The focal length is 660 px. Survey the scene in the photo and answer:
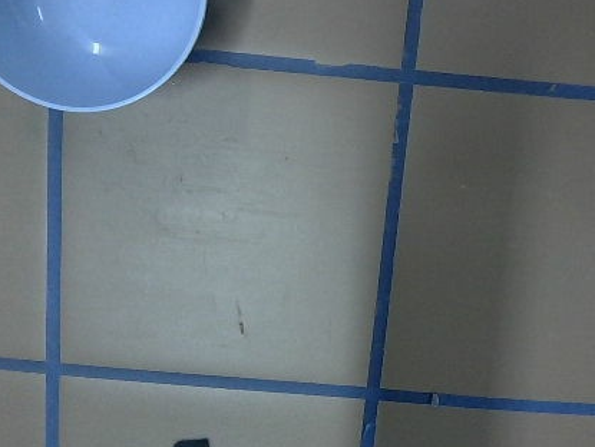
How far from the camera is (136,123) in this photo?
477mm

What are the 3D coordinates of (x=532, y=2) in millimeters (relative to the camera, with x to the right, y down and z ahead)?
(160, -151, 438)

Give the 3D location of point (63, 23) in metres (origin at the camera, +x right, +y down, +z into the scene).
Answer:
(-0.155, -0.133, 0.457)

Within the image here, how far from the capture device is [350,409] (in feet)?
1.678

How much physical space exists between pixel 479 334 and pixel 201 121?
257mm

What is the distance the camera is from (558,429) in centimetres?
50.3

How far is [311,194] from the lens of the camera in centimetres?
47.8

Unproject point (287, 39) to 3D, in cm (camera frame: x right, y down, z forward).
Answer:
(-0.7, -12.6, 45.7)

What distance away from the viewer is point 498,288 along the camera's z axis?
483mm

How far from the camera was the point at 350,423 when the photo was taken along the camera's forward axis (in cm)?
51.4

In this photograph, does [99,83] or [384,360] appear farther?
[384,360]

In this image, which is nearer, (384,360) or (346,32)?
(346,32)

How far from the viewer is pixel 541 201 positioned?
466mm

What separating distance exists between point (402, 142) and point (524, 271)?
13.2cm

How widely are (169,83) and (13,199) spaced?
0.463 ft

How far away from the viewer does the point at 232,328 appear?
1.654 feet

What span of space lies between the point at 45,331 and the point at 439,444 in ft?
1.021

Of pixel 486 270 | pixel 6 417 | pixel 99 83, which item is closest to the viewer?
pixel 99 83

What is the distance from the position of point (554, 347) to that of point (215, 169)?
28.4 cm

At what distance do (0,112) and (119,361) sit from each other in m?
0.199

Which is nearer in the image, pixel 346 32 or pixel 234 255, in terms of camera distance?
pixel 346 32

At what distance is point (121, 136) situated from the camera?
1.574 ft

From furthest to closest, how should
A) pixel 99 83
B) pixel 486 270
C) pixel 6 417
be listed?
1. pixel 6 417
2. pixel 486 270
3. pixel 99 83
